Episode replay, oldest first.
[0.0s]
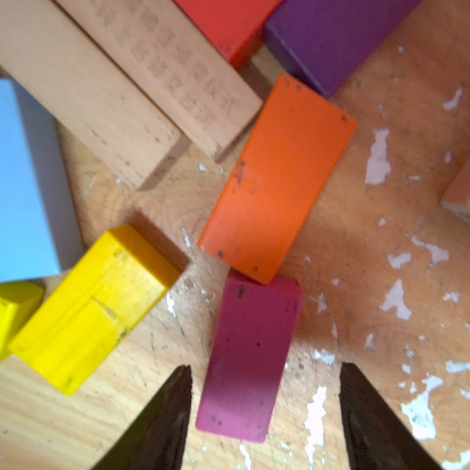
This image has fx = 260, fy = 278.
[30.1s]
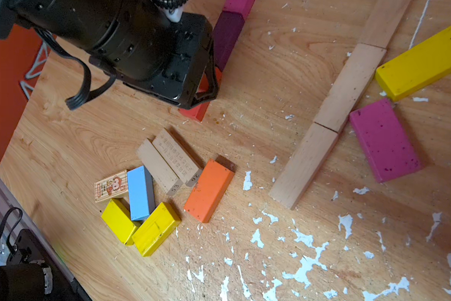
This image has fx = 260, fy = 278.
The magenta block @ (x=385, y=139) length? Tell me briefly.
Probably 0.06 meters.
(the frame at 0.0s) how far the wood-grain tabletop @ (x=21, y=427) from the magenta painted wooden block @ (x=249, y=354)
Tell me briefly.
0.12 meters or so.
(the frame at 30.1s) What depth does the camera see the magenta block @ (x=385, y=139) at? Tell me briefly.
Depth: 0.21 meters.
